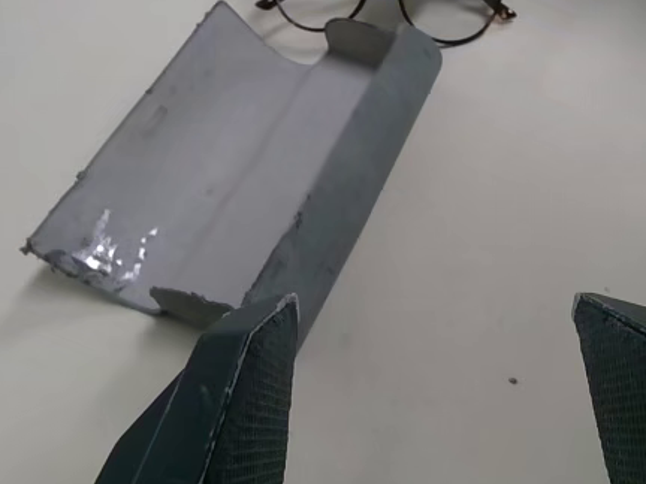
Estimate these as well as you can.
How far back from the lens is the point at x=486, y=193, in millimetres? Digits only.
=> 230
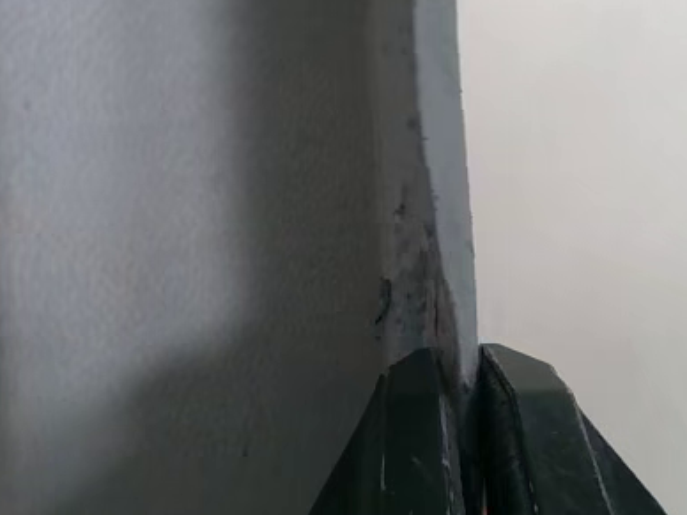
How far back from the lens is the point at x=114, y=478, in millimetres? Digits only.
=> 97
